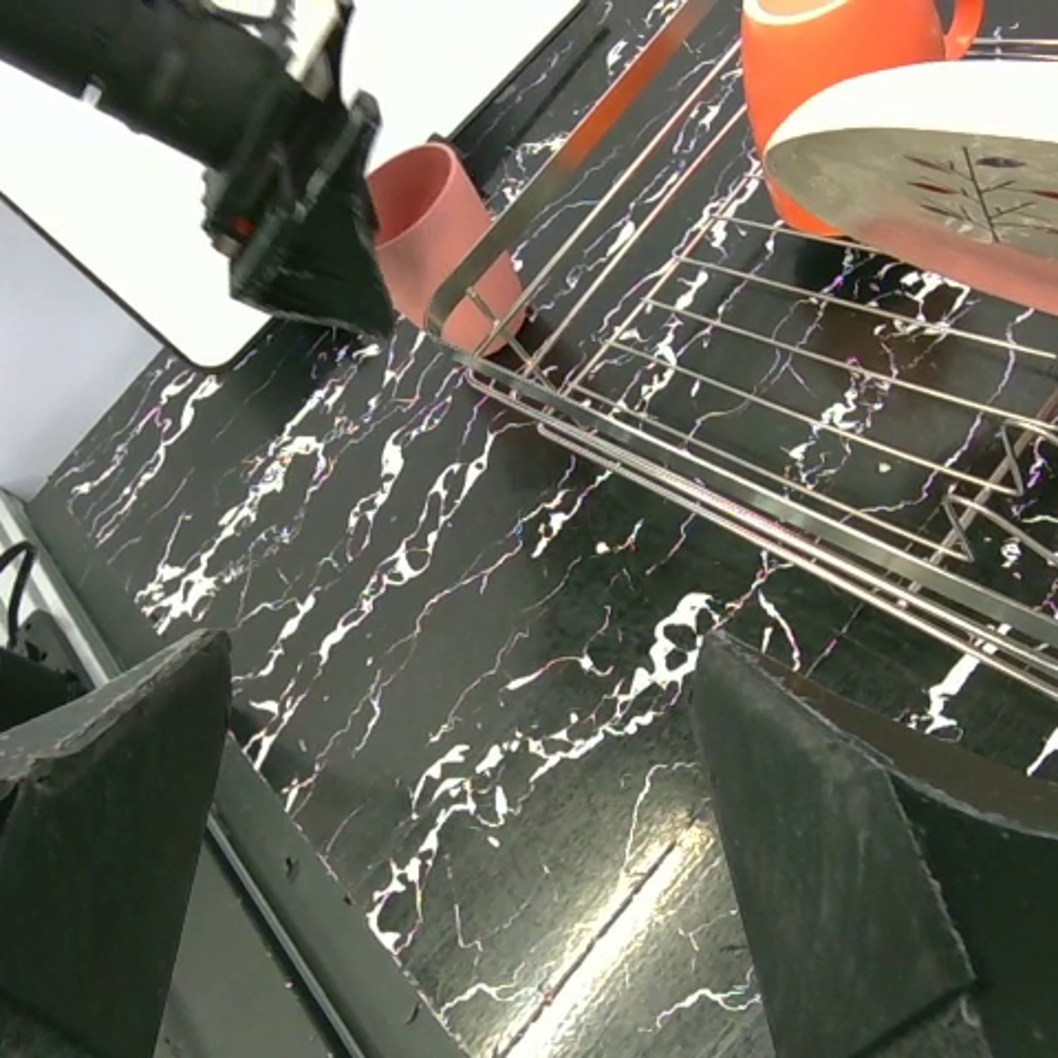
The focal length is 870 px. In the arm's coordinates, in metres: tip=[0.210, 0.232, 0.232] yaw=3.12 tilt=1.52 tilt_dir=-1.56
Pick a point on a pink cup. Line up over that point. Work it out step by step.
Pink cup: at (433, 214)
Going straight down, the gripper lands at: (759, 913)
Gap right in the image ≈ -0.065 m
Gap up in the image ≈ 0.305 m
Image right, in the arm's axes = (cos(yaw), sin(yaw)) = (cos(3.12), sin(3.12)) = (-1.000, 0.022)
Image up, in the arm's axes = (-sin(yaw), cos(yaw)) = (-0.022, -1.000)
Move = gap right × image right + gap up × image up = -0.065 × (-1.000, 0.022) + 0.305 × (-0.022, -1.000) = (0.058, -0.306) m
Goal = tip + move = (0.210, 0.232) + (0.058, -0.306) = (0.268, -0.074) m
Length of the move = √(0.058² + (-0.306)²) = 0.311 m
Already lined up (within 0.02 m)? 0.311 ≥ 0.02, so no
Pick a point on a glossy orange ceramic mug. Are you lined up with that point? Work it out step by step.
Glossy orange ceramic mug: at (803, 45)
Going straight down, the gripper lands at: (759, 913)
Gap right in the image ≈ 0.108 m
Gap up in the image ≈ 0.278 m
Image right, in the arm's axes = (cos(yaw), sin(yaw)) = (cos(3.12), sin(3.12)) = (-1.000, 0.022)
Image up, in the arm's axes = (-sin(yaw), cos(yaw)) = (-0.022, -1.000)
Move = gap right × image right + gap up × image up = 0.108 × (-1.000, 0.022) + 0.278 × (-0.022, -1.000) = (-0.114, -0.276) m
Goal = tip + move = (0.210, 0.232) + (-0.114, -0.276) = (0.096, -0.044) m
Length of the move = √((-0.114)² + (-0.276)²) = 0.299 m
Lined up (within 0.02 m)? 0.299 ≥ 0.02, so no
